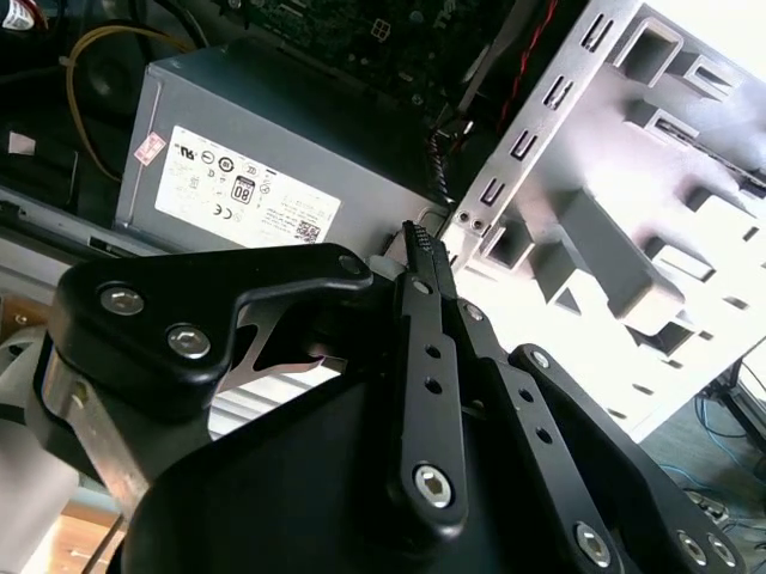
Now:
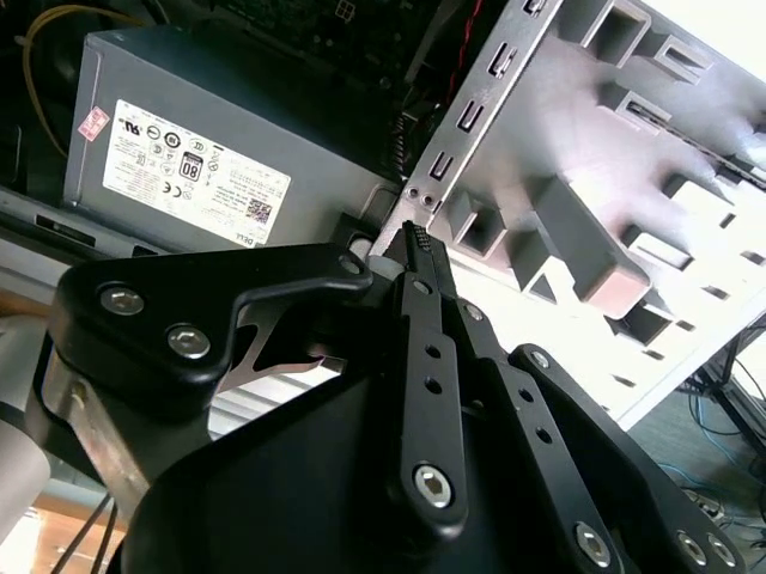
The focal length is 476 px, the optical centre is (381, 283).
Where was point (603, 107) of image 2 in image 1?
[630, 122]
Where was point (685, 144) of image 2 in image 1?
[711, 159]
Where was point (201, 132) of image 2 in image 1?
[255, 156]
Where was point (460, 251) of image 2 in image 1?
[488, 264]
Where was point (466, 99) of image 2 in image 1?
[520, 129]
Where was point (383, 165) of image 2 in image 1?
[429, 188]
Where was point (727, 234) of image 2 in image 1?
[749, 247]
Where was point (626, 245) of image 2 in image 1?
[650, 258]
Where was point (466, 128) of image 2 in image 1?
[519, 156]
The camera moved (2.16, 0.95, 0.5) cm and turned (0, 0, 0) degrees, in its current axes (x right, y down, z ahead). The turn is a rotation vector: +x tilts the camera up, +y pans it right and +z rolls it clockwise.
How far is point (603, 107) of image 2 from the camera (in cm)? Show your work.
Match in image 1: (630, 122)
Lens distortion: small
Corrected for the turn = (630, 122) rotated by (0, 0, 0) degrees = (630, 122)
Shift in x = 630 - 603 = 27 px
Pixels from centre = 630 - 381 = 249 px
Depth = (focal length * move right - pixels from centre * move ahead) / shift = (476 * 2.16 - 249 * 0.5) / 27 = (1028.16 - 124.5) / 27 = 903.66 / 27 = 33.5 cm
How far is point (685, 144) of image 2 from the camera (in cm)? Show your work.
Match in image 1: (711, 159)
Lens distortion: small
Corrected for the turn = (711, 159) rotated by (0, 0, 0) degrees = (711, 159)
Shift in x = 711 - 685 = 26 px
Pixels from centre = 711 - 381 = 330 px
Depth = (focal length * move right - pixels from centre * move ahead) / shift = (476 * 2.16 - 330 * 0.5) / 26 = (1028.16 - 165) / 26 = 863.16 / 26 = 33.2 cm
